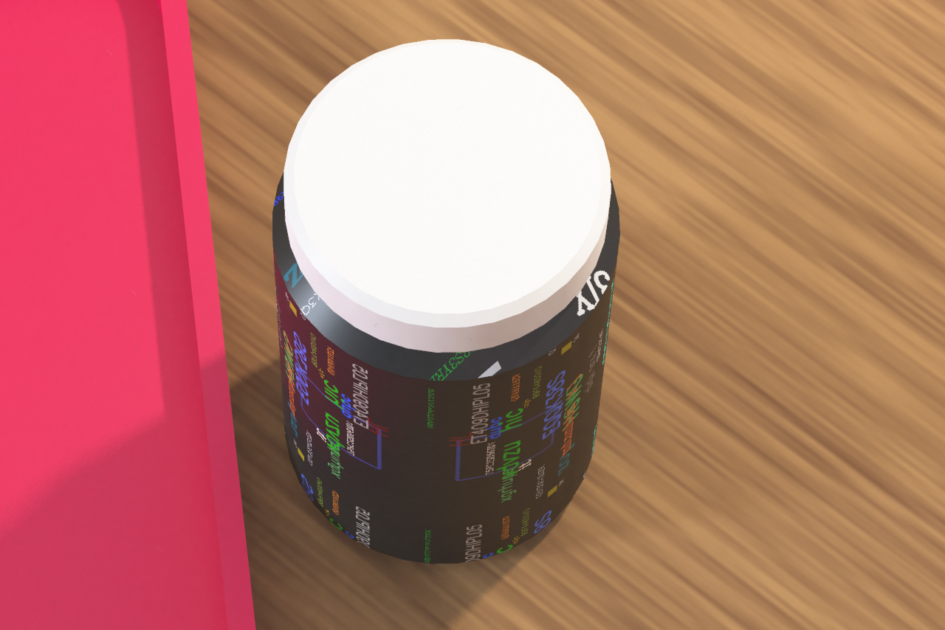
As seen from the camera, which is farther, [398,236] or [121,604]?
[121,604]

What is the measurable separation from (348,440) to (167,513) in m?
0.069

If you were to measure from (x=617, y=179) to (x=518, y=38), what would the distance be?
0.044 m

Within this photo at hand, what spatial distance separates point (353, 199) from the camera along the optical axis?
71.2 cm

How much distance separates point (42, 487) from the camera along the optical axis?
0.812m

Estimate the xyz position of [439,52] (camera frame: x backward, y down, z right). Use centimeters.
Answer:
(-72.7, -5.2, -0.6)

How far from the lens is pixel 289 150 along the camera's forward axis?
0.719 metres

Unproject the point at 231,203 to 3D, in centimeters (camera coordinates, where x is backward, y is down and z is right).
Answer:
(-84.7, -2.6, -5.5)

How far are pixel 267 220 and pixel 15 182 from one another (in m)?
0.059

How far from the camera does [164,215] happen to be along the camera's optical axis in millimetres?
842

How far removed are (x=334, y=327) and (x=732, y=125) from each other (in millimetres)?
170

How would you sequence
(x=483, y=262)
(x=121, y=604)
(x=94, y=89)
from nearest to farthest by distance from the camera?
(x=483, y=262)
(x=121, y=604)
(x=94, y=89)

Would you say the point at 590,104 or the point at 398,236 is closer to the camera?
the point at 398,236

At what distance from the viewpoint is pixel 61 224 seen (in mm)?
840

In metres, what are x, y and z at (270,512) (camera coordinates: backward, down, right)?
(-0.813, 0.044, -0.045)

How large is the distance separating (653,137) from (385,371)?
159mm

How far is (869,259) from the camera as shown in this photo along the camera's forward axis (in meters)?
0.844

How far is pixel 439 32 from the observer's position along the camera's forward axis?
86.8 cm

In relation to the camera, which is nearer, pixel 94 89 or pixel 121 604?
pixel 121 604

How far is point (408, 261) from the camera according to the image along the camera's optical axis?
27.82 inches

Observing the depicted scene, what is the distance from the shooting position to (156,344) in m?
0.828

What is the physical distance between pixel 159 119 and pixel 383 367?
0.511 ft

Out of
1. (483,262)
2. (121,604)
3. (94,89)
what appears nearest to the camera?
(483,262)
